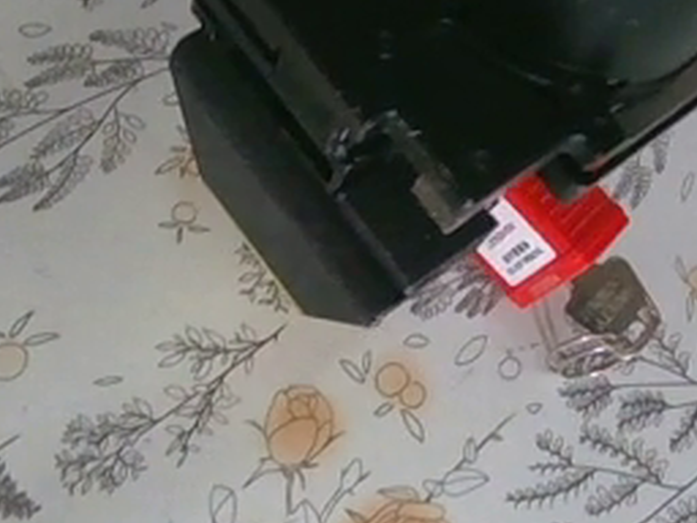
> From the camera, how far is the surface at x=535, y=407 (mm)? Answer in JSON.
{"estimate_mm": 271}
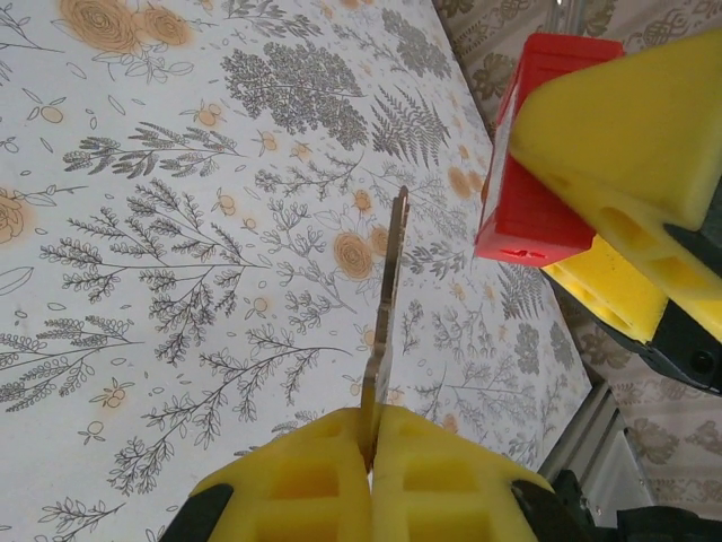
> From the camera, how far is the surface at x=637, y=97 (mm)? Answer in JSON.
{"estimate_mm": 71}
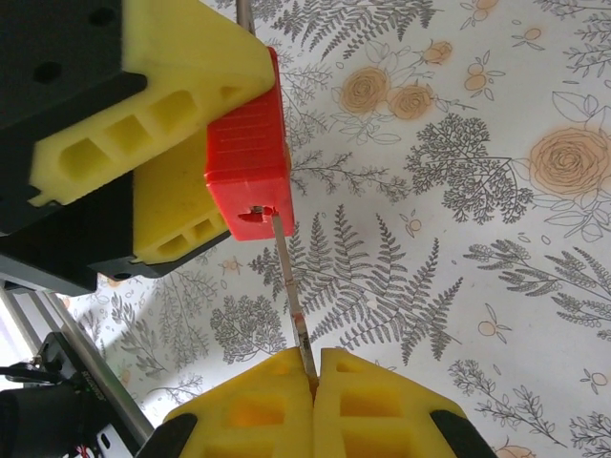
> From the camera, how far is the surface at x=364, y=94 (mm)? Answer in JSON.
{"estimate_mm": 284}
